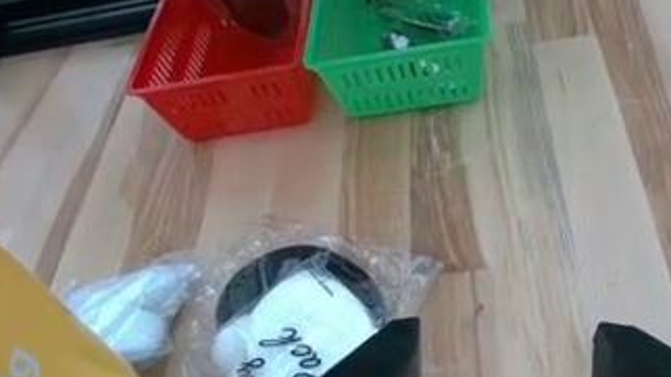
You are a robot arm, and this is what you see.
Which sits further from the lens, point (x=436, y=375) or point (x=144, y=23)? Answer in a sentence. -> In terms of distance to the camera, between point (x=144, y=23) and point (x=436, y=375) the larger belongs to point (x=144, y=23).
Point (x=367, y=42) and point (x=503, y=207): which is further from the camera? Answer in a sentence. -> Between point (x=367, y=42) and point (x=503, y=207), the one lying at greater depth is point (x=367, y=42).
What distance separates point (x=123, y=123) from the camera? Report lengths in m. Answer in a sentence. -> The scene depth at point (x=123, y=123) is 0.528 m.
Could you check which is nearer to the camera, point (x=57, y=48) or point (x=361, y=138)? Answer in a sentence. -> Between point (x=57, y=48) and point (x=361, y=138), the one closer to the camera is point (x=361, y=138).
